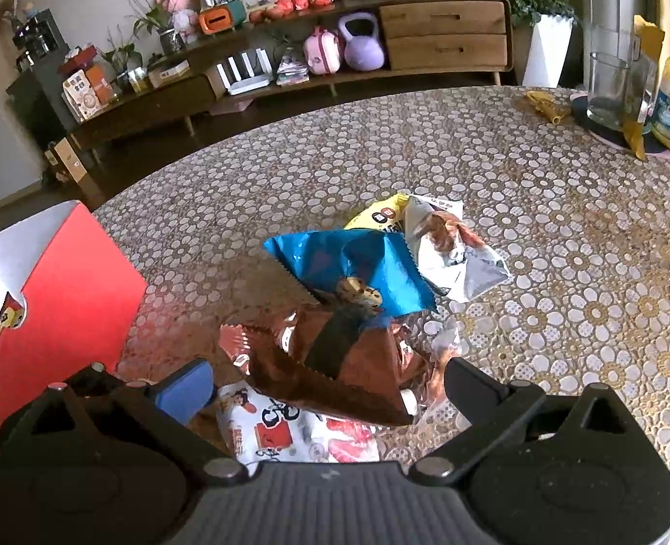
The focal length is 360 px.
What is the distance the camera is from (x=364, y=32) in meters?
1.29

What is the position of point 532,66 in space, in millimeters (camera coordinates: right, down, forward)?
(843, -876, 1186)

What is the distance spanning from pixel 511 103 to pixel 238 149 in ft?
1.17

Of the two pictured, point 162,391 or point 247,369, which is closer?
point 162,391

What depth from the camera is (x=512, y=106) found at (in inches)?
14.78

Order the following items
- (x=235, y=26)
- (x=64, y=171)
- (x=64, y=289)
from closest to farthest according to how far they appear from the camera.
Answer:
1. (x=64, y=289)
2. (x=235, y=26)
3. (x=64, y=171)

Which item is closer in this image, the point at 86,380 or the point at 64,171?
the point at 86,380

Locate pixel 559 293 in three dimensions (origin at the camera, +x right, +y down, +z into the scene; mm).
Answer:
(152, 14, 211)

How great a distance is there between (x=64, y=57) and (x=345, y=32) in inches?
75.48

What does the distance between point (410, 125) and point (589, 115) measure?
229 millimetres

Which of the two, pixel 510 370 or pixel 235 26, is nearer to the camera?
pixel 510 370

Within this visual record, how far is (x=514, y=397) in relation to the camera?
0.08 metres

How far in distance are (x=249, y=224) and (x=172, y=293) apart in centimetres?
9.5

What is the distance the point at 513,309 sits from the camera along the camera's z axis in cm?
21.4

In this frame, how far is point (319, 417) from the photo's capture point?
0.17 meters

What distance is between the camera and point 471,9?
1.06 m

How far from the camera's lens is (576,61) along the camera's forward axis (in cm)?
119.7

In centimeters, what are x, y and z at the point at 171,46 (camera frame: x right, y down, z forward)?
(-83.5, -116.9, 146.0)

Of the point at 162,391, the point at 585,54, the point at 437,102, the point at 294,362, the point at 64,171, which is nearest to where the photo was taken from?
the point at 162,391

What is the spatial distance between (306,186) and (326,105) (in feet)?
4.61

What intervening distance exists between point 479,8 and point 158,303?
58.02 inches

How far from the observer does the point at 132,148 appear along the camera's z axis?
1954 millimetres

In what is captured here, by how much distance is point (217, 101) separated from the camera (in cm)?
160.6
